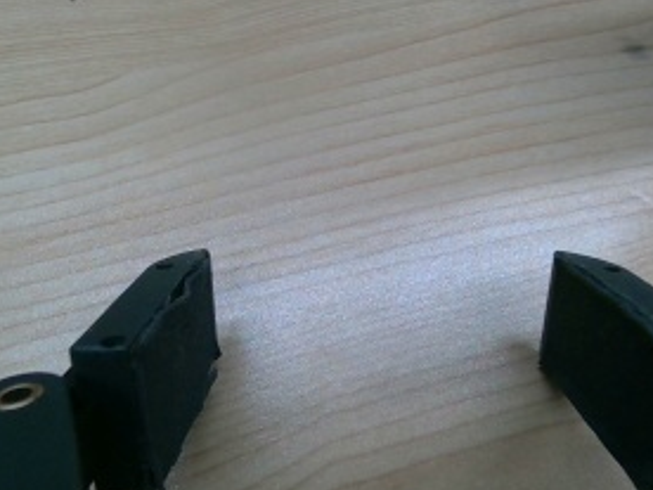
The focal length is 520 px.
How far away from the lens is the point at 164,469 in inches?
2.74

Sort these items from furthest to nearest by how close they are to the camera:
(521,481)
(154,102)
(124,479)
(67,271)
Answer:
(154,102)
(67,271)
(521,481)
(124,479)

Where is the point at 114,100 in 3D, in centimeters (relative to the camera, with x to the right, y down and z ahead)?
(-5.9, -4.0, 14.3)

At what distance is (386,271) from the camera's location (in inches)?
4.55

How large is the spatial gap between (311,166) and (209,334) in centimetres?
5.8

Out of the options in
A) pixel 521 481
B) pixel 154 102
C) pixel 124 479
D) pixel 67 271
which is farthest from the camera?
pixel 154 102

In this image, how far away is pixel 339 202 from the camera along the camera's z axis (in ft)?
0.411

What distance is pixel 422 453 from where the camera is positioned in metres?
0.096

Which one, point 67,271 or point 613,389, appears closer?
point 613,389

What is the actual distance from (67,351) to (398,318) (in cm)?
7.0

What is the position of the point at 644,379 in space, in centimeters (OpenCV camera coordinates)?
(4.1, 1.8, 6.6)

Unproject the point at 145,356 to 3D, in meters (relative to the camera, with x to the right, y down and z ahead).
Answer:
(-0.023, 0.014, 0.064)

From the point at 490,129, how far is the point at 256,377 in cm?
8.9

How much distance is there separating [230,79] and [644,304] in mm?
119

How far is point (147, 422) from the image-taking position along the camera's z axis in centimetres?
6.5

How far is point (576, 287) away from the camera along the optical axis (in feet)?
0.264

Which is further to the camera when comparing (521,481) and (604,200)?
(604,200)

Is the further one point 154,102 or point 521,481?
point 154,102

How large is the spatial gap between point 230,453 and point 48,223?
0.233 feet

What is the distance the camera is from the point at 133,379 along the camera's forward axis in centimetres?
6.3

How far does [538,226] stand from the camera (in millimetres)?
122

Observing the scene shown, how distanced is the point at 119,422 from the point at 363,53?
124 millimetres

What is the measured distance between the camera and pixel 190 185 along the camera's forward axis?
12.8 centimetres
